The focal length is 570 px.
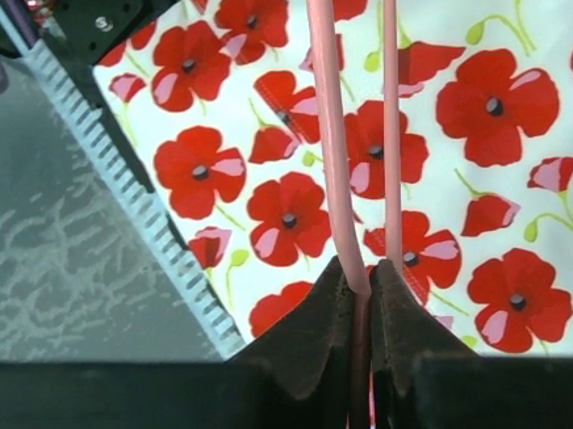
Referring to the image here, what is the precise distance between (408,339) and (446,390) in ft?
0.182

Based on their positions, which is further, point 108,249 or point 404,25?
point 108,249

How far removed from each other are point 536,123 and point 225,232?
210 millimetres

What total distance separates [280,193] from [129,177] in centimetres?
12.8

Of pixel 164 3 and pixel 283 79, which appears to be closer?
pixel 283 79

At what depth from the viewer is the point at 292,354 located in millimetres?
82

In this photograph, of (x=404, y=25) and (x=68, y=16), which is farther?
(x=68, y=16)

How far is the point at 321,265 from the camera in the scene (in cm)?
37.1

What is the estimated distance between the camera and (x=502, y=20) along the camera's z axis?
0.282m

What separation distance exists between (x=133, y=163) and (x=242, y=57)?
12.1cm

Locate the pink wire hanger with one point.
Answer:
[322,74]

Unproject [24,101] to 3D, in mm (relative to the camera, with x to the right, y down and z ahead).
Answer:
(-204, -90, 479)

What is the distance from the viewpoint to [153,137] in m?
0.394

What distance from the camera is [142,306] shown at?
441mm

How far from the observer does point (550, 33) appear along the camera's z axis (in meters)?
0.271

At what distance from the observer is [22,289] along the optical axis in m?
0.494

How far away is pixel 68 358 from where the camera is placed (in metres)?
0.476

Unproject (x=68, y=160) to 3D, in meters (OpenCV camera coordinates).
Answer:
(-0.164, -0.042, 0.462)
